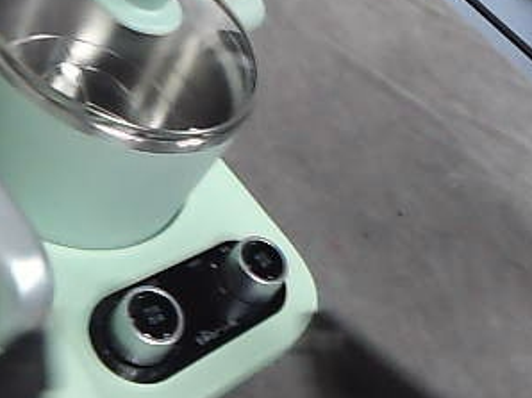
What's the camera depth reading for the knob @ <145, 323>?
38.2 centimetres
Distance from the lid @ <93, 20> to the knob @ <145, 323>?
15.6 centimetres
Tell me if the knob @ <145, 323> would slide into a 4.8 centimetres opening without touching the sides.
yes
